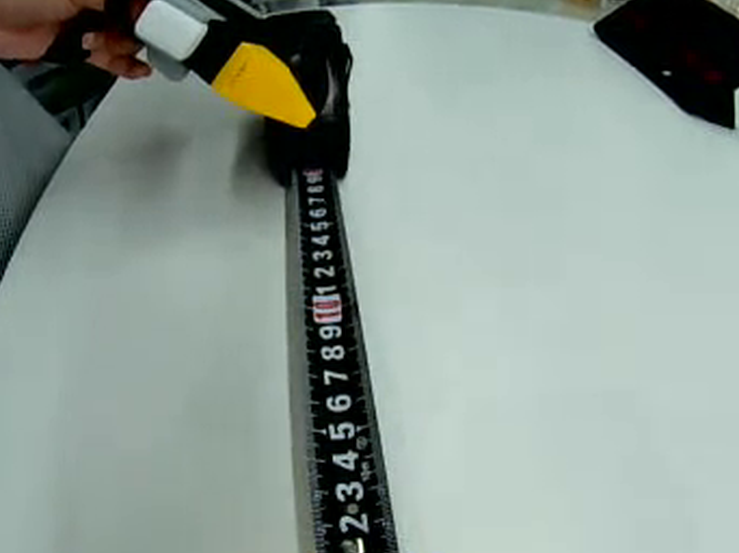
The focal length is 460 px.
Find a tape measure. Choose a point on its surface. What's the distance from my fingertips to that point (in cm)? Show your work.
Where the fingertips would meet: pixel (378, 547), depth ≈ 12.5 cm
Tape measure: pixel (351, 513), depth ≈ 12.1 cm
Forward = object depth - fingertip depth = 12.1 - 12.5 = -0.4 cm
Right of the fingertips ≈ -0.8 cm
Down from the fingertips ≈ -1.3 cm
Distance = √(forward² + right² + down²) = √((-0.4)² + (-0.8)² + (-1.3)²) = 1.6 cm
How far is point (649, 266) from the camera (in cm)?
21.1
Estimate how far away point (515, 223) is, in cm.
22.5
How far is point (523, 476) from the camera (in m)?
0.154
